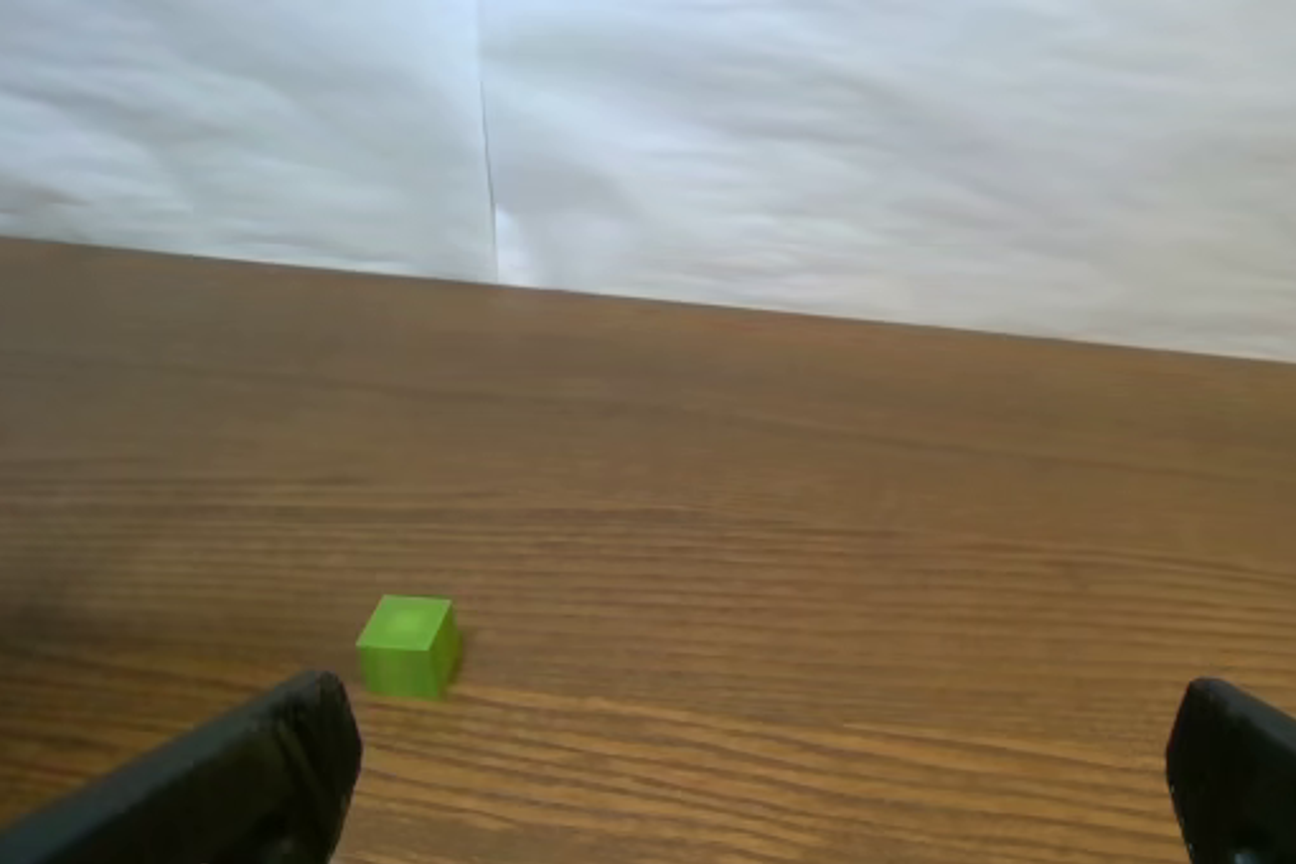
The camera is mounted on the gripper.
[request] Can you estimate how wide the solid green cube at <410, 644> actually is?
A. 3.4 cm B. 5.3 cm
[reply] A.
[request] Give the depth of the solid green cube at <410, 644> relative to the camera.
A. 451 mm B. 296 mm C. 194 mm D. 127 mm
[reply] B.
